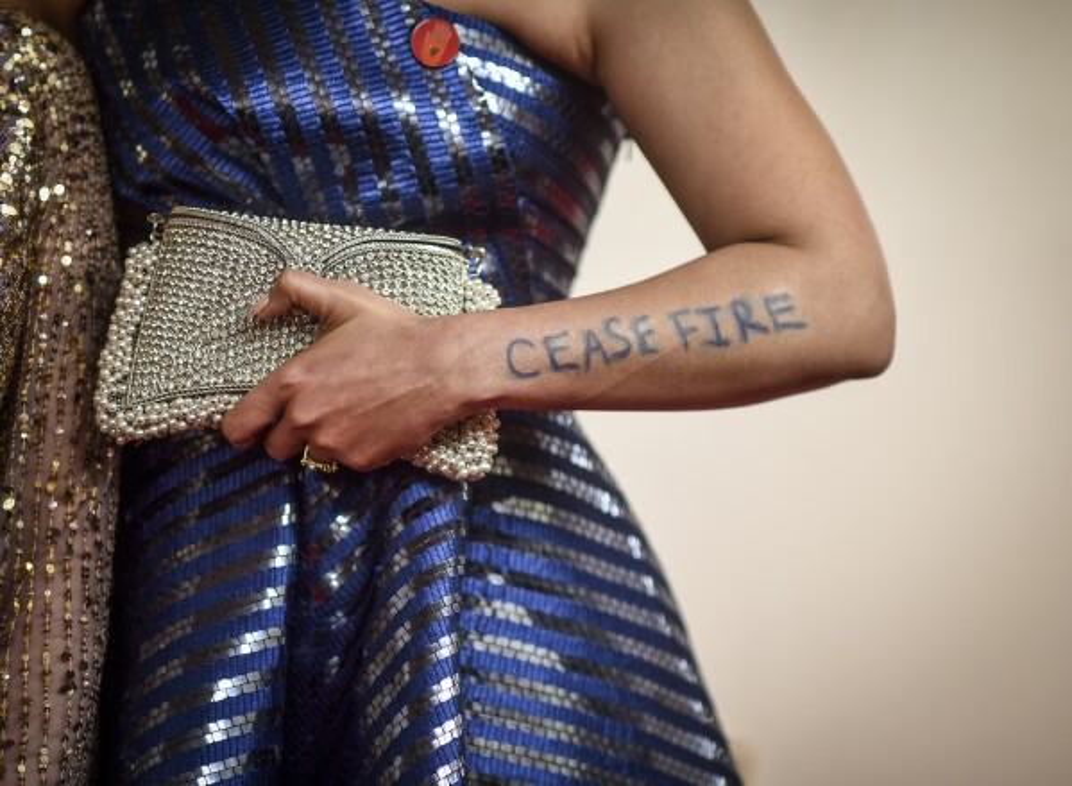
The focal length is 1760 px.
(1) Find the depth of the rhinestone clutch purse at (x=235, y=351). Report lengths in cm. Roughly is fine. Reply in plain English.
Solution: Roughly 95 cm.
(2) Checking: how far is the rhinestone clutch purse at (x=235, y=351) from point (x=190, y=444)? Report lengths in cm. Roughly is fine. Reply in plain English.
Solution: Looks like 7 cm.
(3) Check whether the distance from the camera to point (x=190, y=444) is below 50 cm.
Solution: No.
(4) depth of point (x=507, y=99)
Report lengths in cm. Roughly is fine. Reply in plain English.
Solution: Around 98 cm.
